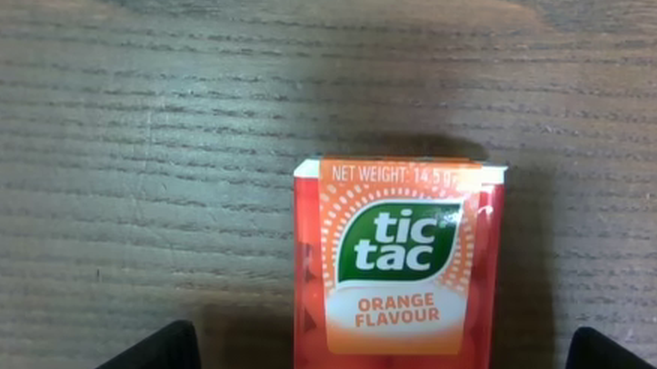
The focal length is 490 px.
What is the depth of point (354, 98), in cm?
9.8
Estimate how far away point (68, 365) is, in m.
0.099
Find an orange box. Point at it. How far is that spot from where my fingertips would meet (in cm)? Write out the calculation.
Where the fingertips would meet: pixel (374, 356), depth ≈ 9.6 cm
Orange box: pixel (395, 215), depth ≈ 8.5 cm
Forward = object depth - fingertip depth = 8.5 - 9.6 = -1.1 cm
Right of the fingertips ≈ 0.4 cm
Down from the fingertips ≈ -2.9 cm
Straight-line distance = √(forward² + right² + down²) = √((-1.1)² + 0.4² + (-2.9)²) = 3.1 cm
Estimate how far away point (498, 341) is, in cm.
10.3
